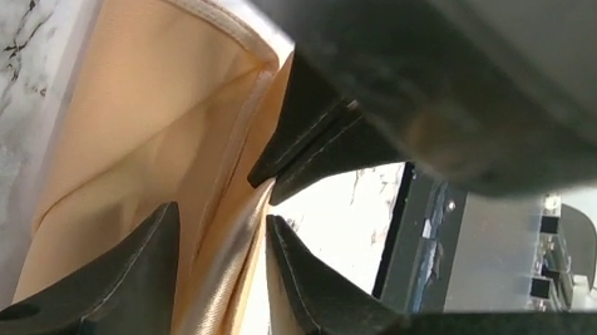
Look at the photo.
The peach-tan cloth napkin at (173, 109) sits 6.6in from the camera.
Relative to the gripper, the peach-tan cloth napkin is on the left.
